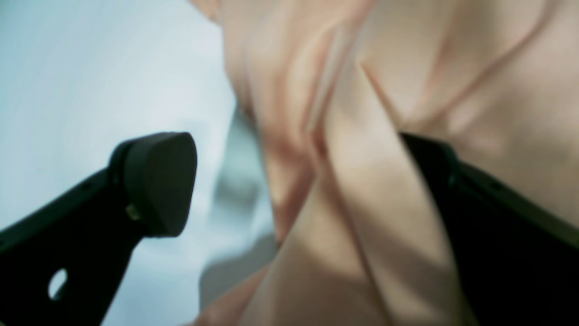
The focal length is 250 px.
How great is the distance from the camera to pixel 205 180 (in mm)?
172

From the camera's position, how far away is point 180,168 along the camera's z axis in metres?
0.083

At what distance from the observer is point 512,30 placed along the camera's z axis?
3.75 inches

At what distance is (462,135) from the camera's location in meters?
0.097

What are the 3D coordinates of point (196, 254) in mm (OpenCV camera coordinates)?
(-62, 60, 164)

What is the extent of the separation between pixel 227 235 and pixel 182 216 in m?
0.083

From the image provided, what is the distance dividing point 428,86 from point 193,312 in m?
0.181

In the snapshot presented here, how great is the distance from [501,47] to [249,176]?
0.139m

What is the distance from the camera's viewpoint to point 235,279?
0.153 metres

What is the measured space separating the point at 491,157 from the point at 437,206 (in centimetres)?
4.5

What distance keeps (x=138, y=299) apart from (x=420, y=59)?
218 millimetres

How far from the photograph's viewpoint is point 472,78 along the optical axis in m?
0.098

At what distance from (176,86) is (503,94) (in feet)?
0.663

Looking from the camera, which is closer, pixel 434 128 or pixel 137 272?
pixel 434 128

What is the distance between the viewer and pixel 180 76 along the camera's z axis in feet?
0.645

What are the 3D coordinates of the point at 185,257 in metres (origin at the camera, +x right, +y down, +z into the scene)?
(-0.070, 0.063, 0.166)

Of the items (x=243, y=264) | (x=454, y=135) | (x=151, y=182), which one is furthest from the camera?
(x=243, y=264)

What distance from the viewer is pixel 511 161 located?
0.298 feet

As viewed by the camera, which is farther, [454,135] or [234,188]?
[234,188]

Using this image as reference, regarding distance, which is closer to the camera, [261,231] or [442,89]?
[442,89]

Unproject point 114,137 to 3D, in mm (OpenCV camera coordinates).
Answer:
(-147, -22, 207)

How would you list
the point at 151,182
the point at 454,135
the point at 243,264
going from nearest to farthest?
the point at 151,182 → the point at 454,135 → the point at 243,264

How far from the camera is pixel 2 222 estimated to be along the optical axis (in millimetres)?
231
